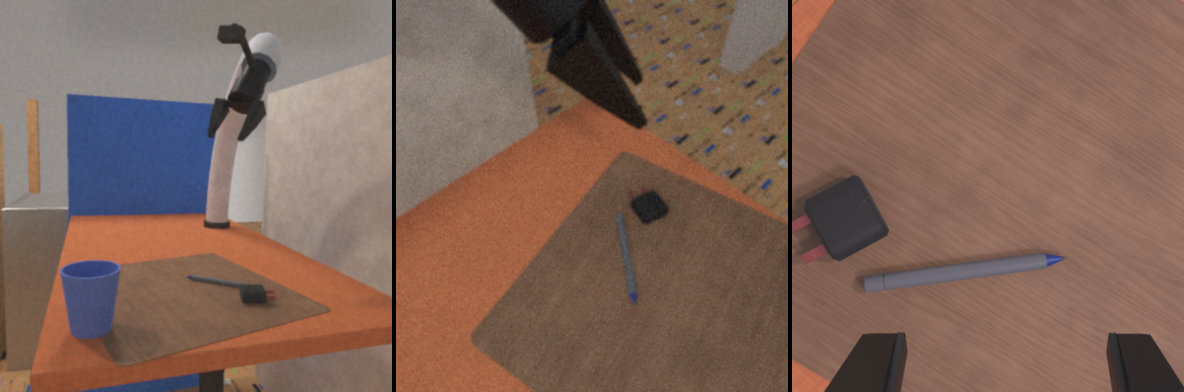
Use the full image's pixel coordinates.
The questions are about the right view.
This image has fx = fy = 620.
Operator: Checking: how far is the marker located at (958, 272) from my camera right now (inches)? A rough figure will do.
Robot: It's roughly 16 inches from the lens.
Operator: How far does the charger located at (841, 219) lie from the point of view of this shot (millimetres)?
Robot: Maybe 402 millimetres.
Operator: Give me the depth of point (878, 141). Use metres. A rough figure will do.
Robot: Depth: 0.43 metres.
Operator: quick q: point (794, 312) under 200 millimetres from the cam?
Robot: no
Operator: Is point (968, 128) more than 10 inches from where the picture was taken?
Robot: yes
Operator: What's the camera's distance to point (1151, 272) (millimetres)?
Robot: About 436 millimetres.
